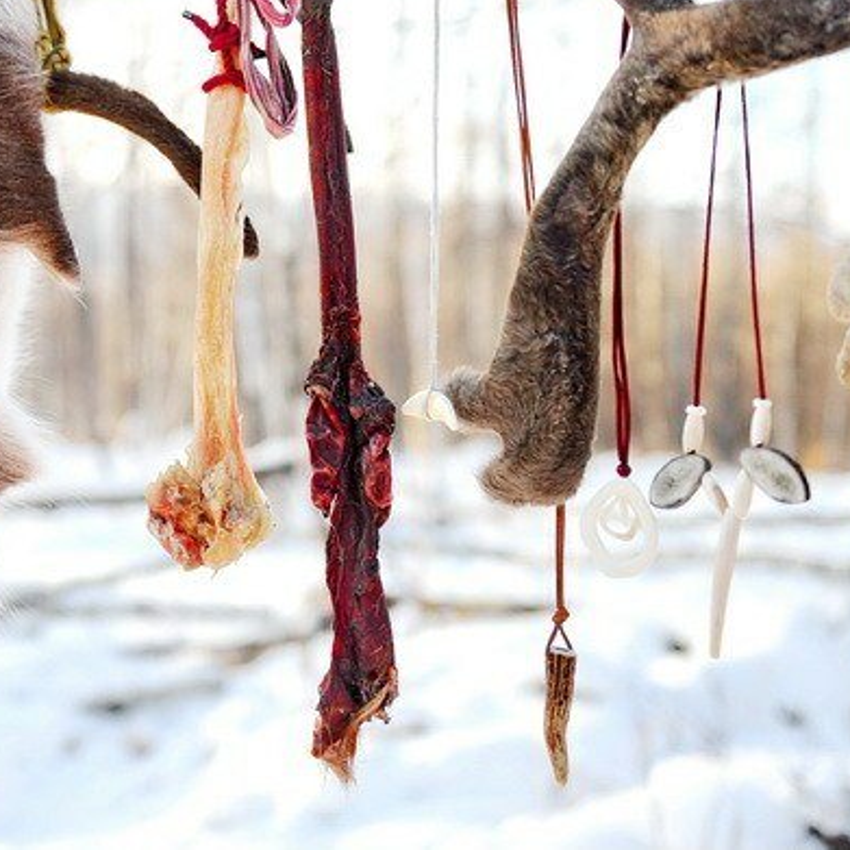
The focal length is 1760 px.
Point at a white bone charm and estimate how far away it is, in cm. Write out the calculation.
Pixel: (727, 559)
Edge pixels: (709, 657), (744, 472)
Apparent span = √((744 - 709)² + (657 - 472)²) = 188 px
Actual span ≈ 8.6 cm
Distance from the camera = focal length · actual span / apparent span = 1760 · 8.6 / 188 = 80.5 cm
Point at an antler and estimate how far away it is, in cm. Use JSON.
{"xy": [603, 159], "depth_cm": 74.9}
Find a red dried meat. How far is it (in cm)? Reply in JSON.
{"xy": [338, 368], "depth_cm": 79.9}
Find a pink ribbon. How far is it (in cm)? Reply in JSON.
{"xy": [266, 9], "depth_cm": 83.3}
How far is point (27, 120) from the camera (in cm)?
80.8
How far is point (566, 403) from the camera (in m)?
0.756
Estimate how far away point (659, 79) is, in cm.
73.6
